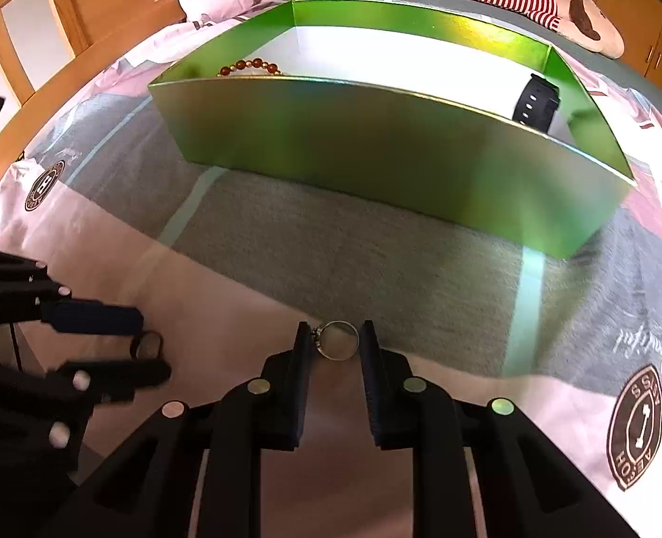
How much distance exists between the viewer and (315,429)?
0.361 feet

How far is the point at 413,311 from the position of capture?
13.1 cm

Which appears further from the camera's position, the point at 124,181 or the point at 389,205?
the point at 124,181

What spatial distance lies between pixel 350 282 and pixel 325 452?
80 mm

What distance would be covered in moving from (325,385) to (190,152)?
176 millimetres

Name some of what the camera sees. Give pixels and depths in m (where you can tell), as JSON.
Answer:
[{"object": "amber bead bracelet", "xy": [250, 67]}, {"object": "black watch", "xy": [536, 102], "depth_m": 0.124}, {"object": "dark ring", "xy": [149, 346]}, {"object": "green box", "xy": [390, 148], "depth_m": 0.122}, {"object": "silver ring", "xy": [338, 339]}]

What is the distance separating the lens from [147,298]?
142 millimetres

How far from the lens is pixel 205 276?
14.6cm

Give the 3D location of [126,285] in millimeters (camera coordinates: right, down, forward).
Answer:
(-126, 11, 147)

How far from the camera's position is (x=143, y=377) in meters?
0.101

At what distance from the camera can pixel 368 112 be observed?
4.27 inches

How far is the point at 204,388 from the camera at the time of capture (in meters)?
0.119

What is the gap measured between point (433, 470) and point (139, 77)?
482 mm

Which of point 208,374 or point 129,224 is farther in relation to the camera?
point 129,224

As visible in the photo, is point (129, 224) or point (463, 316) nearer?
point (463, 316)

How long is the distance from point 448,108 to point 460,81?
0.647ft

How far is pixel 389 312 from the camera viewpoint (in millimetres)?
132

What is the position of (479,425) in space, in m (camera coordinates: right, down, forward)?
(0.041, 0.045, 0.065)
